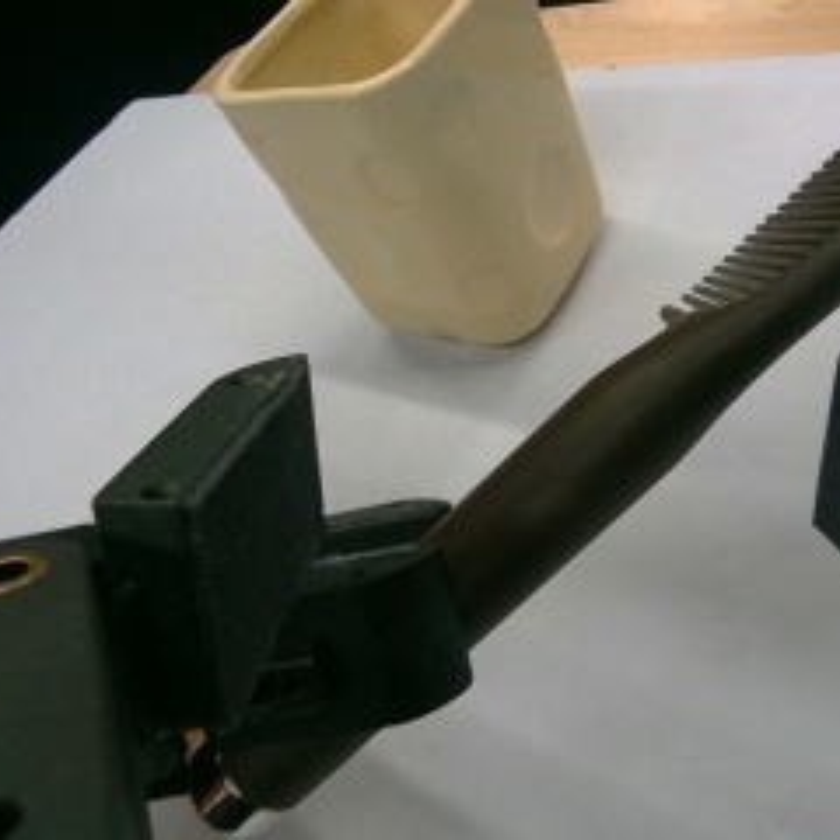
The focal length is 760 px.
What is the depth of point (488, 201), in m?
0.228
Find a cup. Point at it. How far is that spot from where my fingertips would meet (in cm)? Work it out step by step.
Where the fingertips would meet: pixel (577, 464), depth ≈ 11.2 cm
Cup: pixel (397, 106), depth ≈ 19.8 cm
Ahead = object depth - fingertip depth = 19.8 - 11.2 = 8.6 cm
Right of the fingertips ≈ -4.0 cm
Down from the fingertips ≈ -8.8 cm
Straight-line distance = √(ahead² + right² + down²) = √(8.6² + (-4.0)² + (-8.8)²) = 12.9 cm
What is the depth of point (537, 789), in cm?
18.5
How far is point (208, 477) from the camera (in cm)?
7.1
